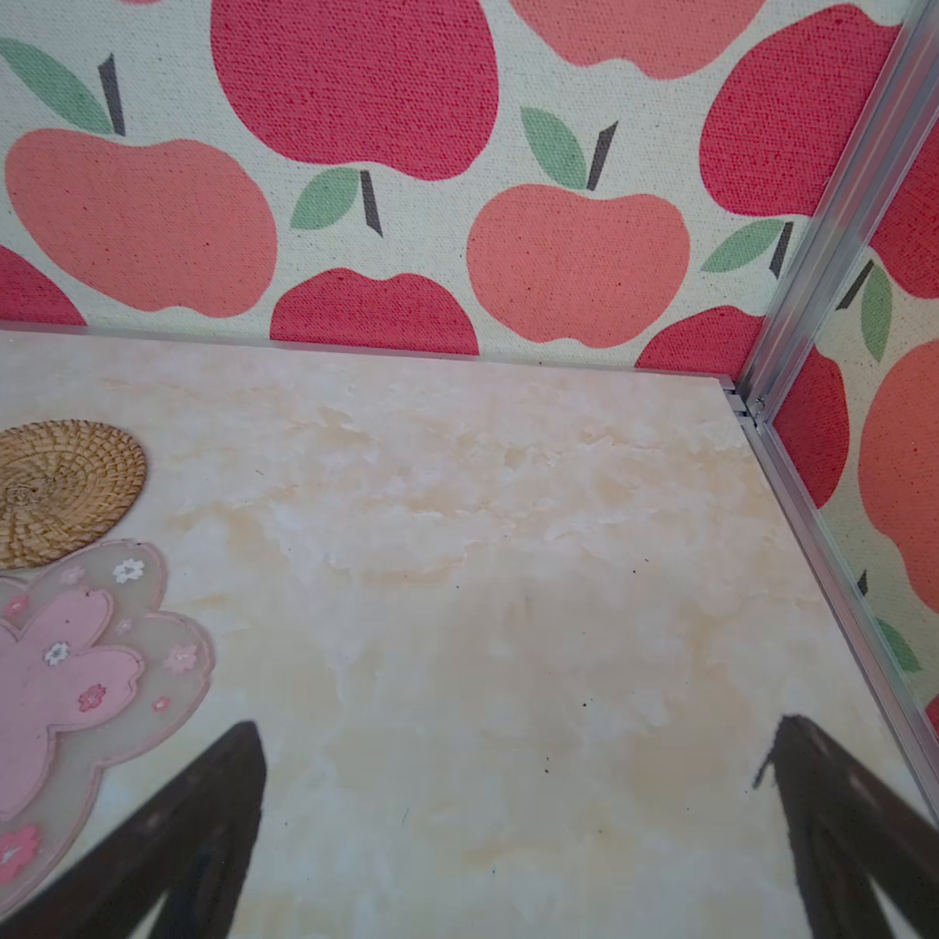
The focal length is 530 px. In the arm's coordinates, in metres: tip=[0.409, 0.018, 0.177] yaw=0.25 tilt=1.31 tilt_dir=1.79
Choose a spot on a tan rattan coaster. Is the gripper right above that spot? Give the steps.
Tan rattan coaster: pixel (28, 494)
Spot straight below the gripper: (465, 929)
Offset right in the image ≈ -0.268 m
Offset up in the image ≈ 0.175 m
Image right, in the arm's axes = (cos(yaw), sin(yaw)) = (cos(0.25), sin(0.25)) = (0.969, 0.247)
Image up, in the arm's axes = (-sin(yaw), cos(yaw)) = (-0.247, 0.969)
Move = offset right · image right + offset up · image up = -0.268 · (0.969, 0.247) + 0.175 · (-0.247, 0.969) = (-0.303, 0.103) m
Target = tip + move = (0.409, 0.018) + (-0.303, 0.103) = (0.106, 0.121) m
Distance to move = √((-0.303)² + 0.103²) = 0.320 m
Lined up (within 0.02 m)? 0.320 ≥ 0.02, so no
